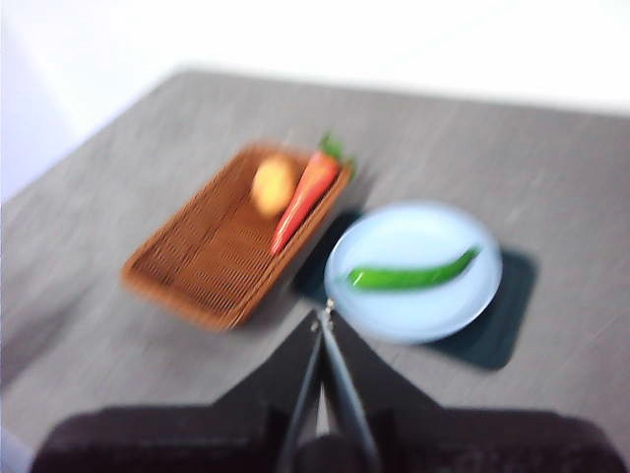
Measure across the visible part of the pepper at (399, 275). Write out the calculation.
Actual size ≈ 14.1 cm
Edge pixels: (351, 284), (469, 264)
Size in pixels = √((469 − 351)² + (284 − 264)²) = 120 px
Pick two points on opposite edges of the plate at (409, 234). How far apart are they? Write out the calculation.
Actual size ≈ 20.3 cm
Edge pixels: (325, 271), (501, 271)
Size in pixels = 501 − 325 = 176 px
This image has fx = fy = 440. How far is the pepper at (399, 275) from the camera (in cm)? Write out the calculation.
Depth = focal length × actual size / size in pixels = 440 × 14.1 / 120 = 51.7 cm
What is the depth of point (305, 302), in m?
0.549
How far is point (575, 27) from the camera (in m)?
0.636
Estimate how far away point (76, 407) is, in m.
0.500
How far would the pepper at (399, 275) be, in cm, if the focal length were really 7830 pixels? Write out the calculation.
Depth = focal length × actual size / size in pixels = 7830 × 14.1 / 120 = 920.0 cm
